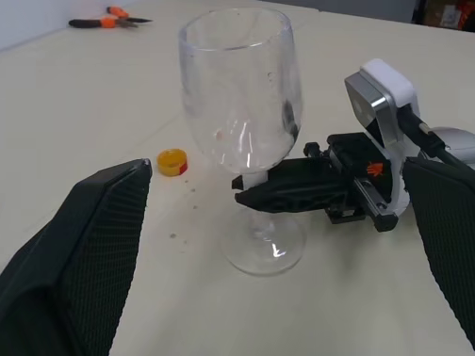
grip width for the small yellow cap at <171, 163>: 29 mm
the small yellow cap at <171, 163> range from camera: 360 mm
